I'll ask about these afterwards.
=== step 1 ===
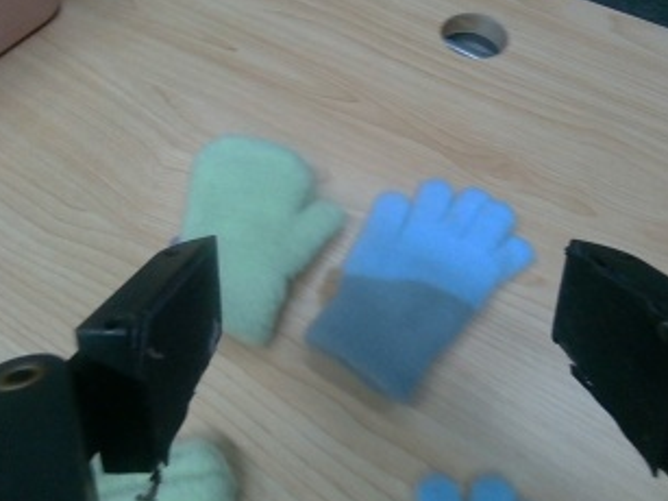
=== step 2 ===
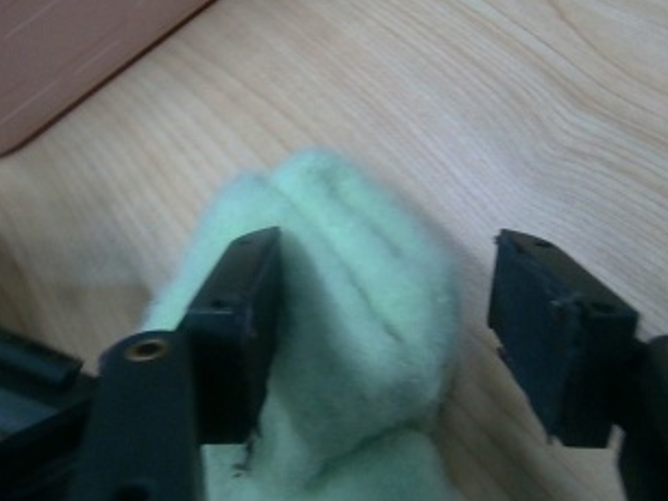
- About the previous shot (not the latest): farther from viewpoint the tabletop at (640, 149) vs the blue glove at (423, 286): the tabletop
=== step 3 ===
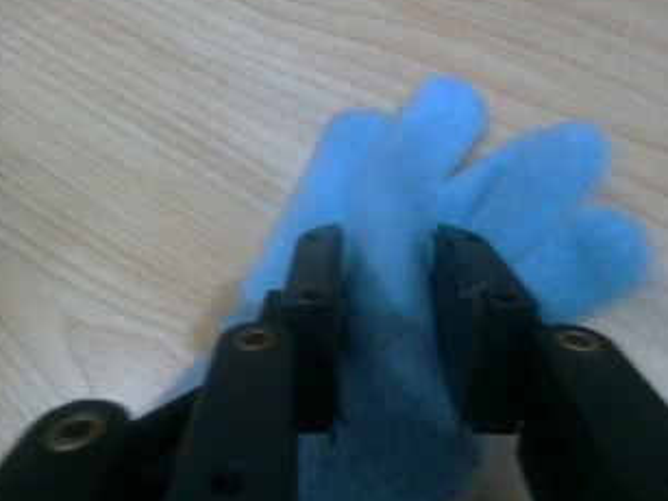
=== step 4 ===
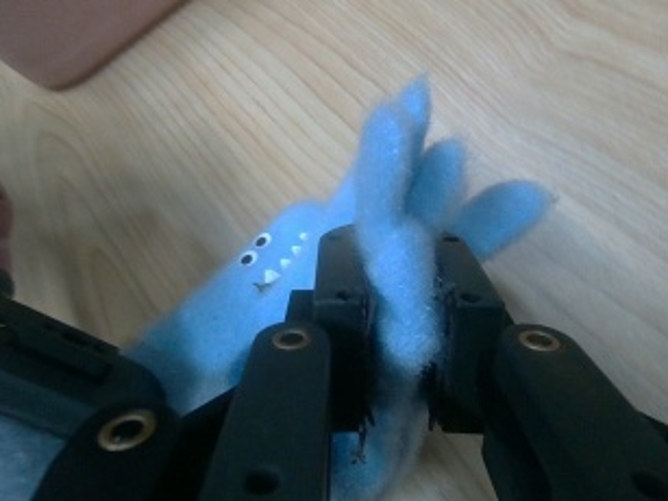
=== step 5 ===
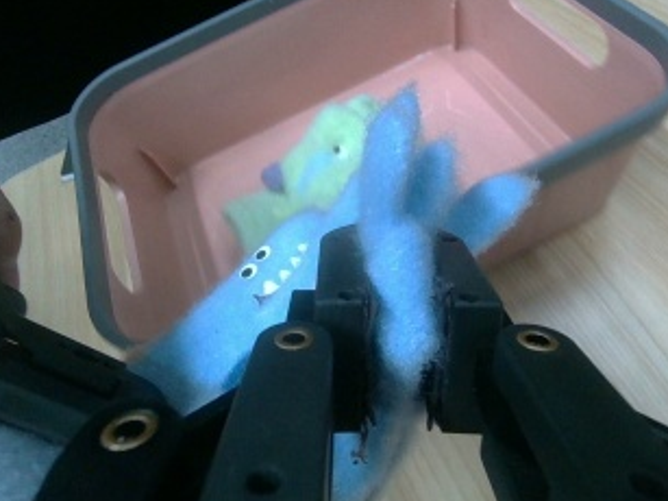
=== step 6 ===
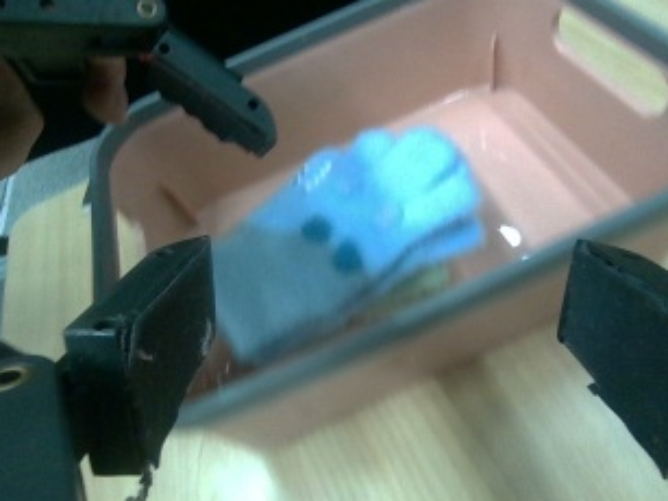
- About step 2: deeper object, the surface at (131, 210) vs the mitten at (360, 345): the surface at (131, 210)
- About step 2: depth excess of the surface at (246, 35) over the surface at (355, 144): 38 mm
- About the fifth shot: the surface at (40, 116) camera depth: 1135 mm
